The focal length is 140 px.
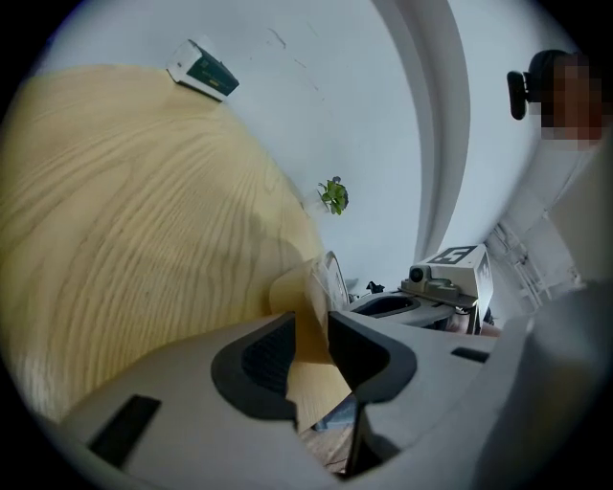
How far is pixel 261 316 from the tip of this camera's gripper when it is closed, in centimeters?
5.9

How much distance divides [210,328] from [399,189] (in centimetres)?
90.1

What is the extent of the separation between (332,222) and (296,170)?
1.195 ft

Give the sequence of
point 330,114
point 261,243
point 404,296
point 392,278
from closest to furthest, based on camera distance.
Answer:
point 404,296 < point 261,243 < point 330,114 < point 392,278

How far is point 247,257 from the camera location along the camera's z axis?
0.15 metres

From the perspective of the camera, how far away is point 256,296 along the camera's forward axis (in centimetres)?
13.5

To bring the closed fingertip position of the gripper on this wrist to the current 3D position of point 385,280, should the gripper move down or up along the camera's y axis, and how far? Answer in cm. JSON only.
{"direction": "down", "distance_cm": 51.3}

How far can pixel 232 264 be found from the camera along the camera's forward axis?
5.02 inches

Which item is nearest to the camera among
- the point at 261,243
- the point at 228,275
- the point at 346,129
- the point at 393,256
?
the point at 228,275

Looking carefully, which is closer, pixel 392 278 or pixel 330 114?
pixel 330 114

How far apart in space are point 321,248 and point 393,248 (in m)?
1.05

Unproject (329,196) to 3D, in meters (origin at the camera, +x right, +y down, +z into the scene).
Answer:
(0.059, -0.129, 0.396)

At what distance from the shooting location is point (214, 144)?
177 millimetres

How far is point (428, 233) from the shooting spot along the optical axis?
3.749ft

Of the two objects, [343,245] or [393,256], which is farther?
[393,256]

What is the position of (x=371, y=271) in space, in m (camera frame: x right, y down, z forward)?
(0.687, 0.316, 1.486)

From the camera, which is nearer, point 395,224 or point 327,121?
point 327,121

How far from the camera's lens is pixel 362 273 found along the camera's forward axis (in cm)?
147.3

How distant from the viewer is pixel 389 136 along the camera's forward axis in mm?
461

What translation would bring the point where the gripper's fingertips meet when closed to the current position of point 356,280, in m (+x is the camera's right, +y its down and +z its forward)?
(0.567, 0.402, 1.516)

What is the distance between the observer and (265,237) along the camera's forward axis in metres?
0.20

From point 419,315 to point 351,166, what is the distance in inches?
23.39

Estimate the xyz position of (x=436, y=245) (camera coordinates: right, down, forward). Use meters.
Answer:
(1.240, 0.030, 1.131)

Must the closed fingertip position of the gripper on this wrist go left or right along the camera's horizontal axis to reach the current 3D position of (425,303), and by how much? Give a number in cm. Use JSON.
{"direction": "right", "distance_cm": 10.8}

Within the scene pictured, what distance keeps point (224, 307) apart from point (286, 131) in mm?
518

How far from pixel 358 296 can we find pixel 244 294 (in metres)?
2.24

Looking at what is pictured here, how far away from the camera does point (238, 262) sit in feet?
0.44
